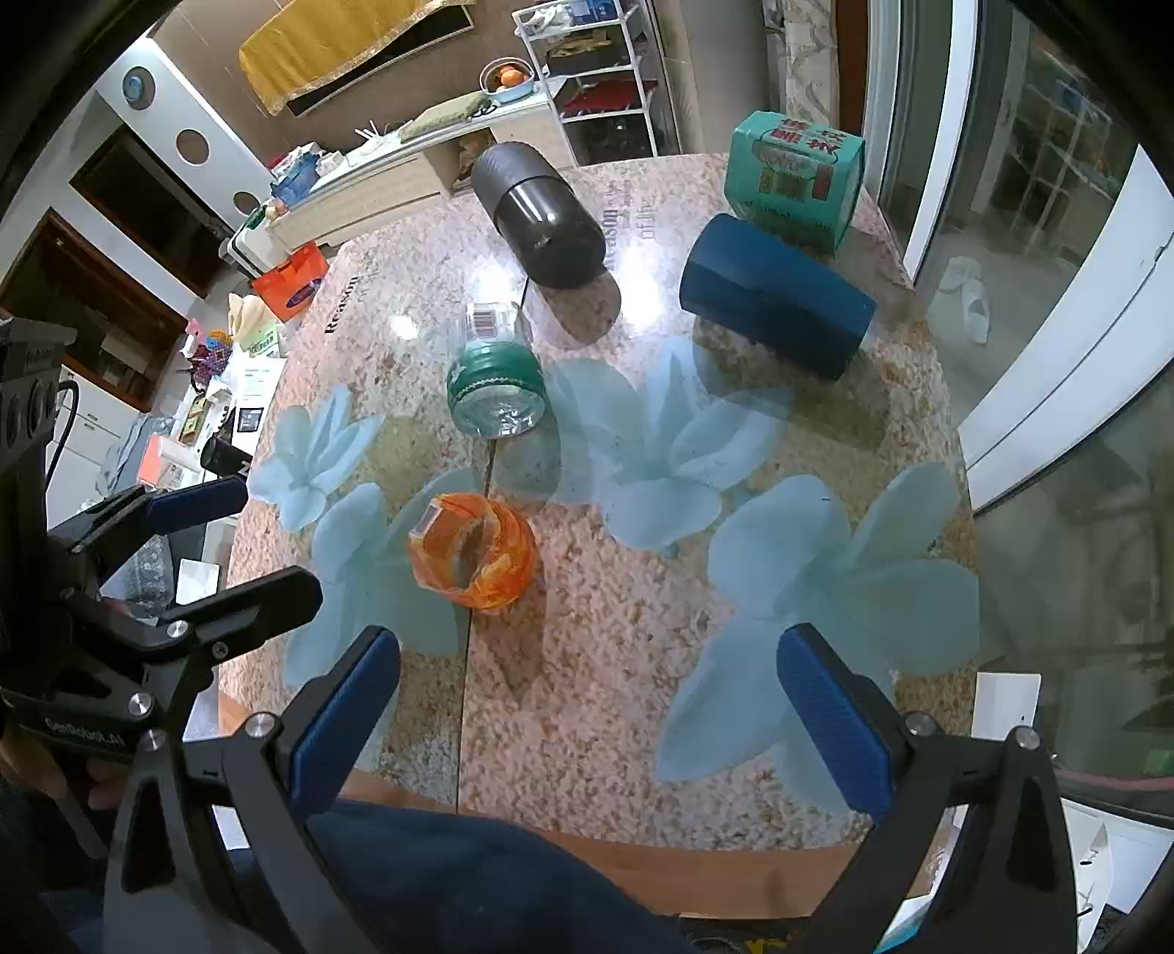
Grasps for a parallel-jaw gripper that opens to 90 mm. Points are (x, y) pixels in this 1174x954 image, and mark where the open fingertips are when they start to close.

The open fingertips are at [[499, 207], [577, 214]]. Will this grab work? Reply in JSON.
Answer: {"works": false, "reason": "too_narrow"}

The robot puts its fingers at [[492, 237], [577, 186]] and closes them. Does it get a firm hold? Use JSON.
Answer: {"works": true}

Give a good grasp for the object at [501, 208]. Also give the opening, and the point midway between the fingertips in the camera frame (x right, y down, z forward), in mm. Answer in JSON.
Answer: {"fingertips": [[485, 227], [576, 183]], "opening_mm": 90, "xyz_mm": [-53, -259, 333]}

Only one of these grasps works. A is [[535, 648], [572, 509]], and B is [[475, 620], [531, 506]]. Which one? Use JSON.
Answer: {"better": "B", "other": "misses"}

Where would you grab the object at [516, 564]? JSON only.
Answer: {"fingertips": [[434, 598], [523, 508]]}

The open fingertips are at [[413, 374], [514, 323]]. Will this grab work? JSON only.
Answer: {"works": false, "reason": "finger_hits_object"}

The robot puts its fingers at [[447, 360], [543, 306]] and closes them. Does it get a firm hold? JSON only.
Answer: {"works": true}

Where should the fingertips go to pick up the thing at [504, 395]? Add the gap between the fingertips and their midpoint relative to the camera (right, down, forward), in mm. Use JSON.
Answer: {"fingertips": [[442, 393], [554, 335]], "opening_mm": 88, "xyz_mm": [-65, -92, 296]}

